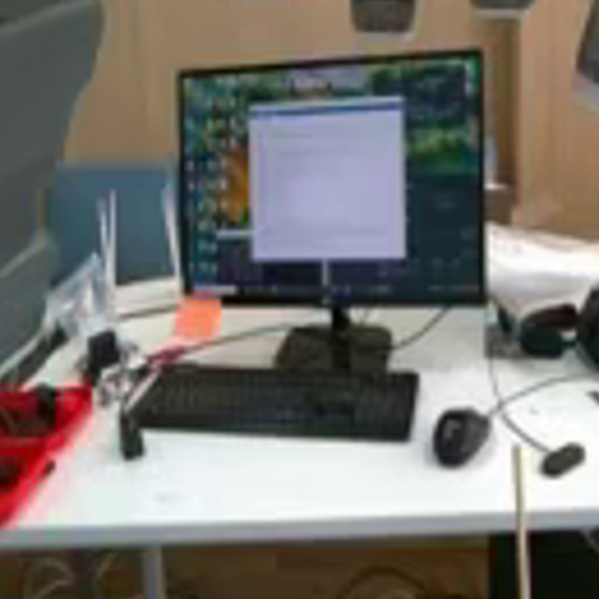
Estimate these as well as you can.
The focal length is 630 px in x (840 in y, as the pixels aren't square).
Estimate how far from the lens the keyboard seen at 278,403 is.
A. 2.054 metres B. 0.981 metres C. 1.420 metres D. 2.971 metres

B

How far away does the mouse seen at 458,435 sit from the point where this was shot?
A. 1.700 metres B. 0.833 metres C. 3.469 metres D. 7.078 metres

B

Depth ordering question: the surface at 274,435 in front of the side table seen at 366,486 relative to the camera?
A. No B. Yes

A

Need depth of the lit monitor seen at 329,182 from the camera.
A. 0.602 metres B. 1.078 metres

B

